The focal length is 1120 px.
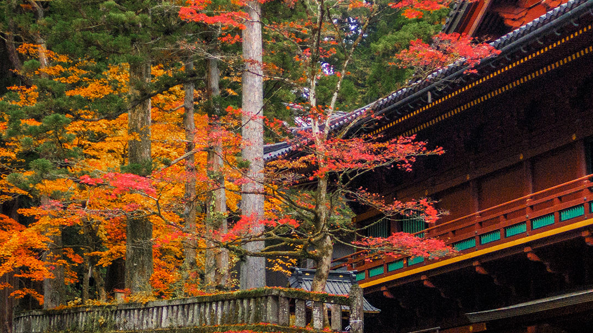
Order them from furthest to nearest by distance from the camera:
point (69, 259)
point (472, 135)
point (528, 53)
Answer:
point (69, 259), point (472, 135), point (528, 53)

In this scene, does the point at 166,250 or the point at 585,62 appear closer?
the point at 585,62

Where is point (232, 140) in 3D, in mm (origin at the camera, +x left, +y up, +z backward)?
(1536, 630, -27048)

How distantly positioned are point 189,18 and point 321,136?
15.0 feet

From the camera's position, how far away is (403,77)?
1547 inches

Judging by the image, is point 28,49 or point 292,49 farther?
point 28,49

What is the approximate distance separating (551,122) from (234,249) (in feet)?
25.2

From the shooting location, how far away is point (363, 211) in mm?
34104

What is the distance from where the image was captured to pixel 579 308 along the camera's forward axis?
23197mm

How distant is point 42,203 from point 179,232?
246 inches

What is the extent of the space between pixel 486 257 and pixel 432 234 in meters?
3.92

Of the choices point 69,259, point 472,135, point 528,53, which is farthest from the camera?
point 69,259

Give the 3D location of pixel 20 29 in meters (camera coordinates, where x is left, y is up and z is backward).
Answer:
(8.26, 4.11, -33.54)

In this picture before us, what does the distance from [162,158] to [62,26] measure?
4.50 meters

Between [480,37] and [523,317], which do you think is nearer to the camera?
[523,317]

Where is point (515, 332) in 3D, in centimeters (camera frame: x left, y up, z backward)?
(-502, -380, -2591)

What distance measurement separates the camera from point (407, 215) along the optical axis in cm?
2785

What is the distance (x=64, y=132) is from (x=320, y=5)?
8640mm

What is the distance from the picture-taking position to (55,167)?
27381mm

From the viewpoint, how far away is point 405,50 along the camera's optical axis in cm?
2775

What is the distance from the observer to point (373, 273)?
29.9m

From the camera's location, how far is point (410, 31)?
36.8 m

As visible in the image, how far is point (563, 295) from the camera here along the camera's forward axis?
23.5 m
